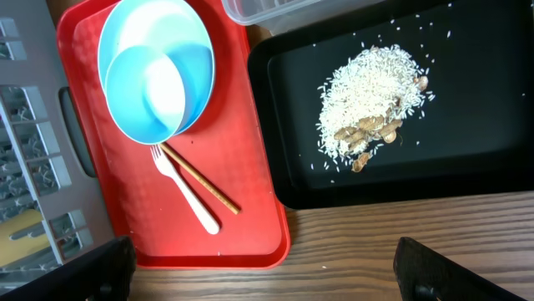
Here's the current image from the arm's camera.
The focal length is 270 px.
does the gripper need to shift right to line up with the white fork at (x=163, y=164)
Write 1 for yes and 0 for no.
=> 0
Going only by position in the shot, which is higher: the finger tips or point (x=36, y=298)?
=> The finger tips.
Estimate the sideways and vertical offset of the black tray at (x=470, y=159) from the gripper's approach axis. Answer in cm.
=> Right: 20.6 cm; down: 4.9 cm.
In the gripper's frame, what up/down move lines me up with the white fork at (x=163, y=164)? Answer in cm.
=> Down: 11.1 cm.
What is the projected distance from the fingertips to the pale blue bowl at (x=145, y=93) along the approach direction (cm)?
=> 30.6 cm.
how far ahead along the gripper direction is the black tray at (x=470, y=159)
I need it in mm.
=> 172 mm.
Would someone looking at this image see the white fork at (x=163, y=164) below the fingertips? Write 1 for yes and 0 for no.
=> 0.
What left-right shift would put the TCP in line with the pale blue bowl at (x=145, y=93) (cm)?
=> Left: 17.0 cm.
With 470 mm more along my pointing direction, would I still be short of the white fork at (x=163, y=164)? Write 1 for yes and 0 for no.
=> 0
